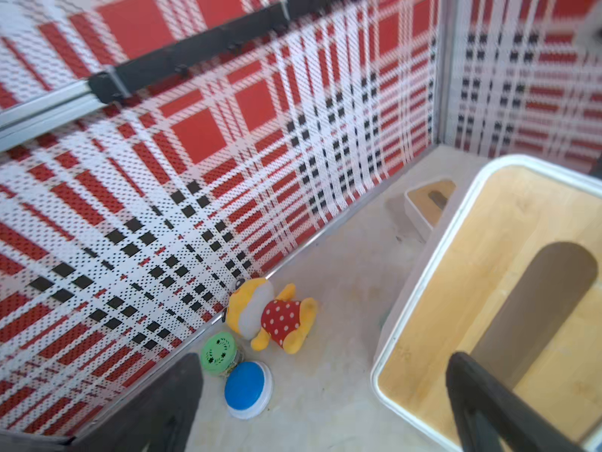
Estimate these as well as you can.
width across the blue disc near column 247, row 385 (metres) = 0.084
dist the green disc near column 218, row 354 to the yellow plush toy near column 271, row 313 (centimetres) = 12.0
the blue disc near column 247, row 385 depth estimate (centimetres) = 45.1
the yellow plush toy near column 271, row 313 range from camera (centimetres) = 49.6
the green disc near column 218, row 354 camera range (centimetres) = 48.2
